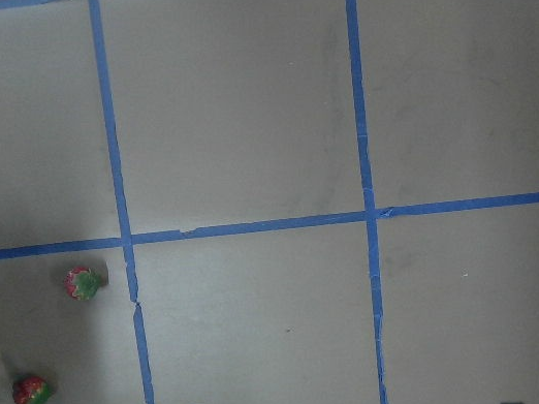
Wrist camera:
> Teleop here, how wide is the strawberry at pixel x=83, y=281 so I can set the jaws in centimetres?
2.9
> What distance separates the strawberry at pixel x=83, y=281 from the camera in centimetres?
45.9
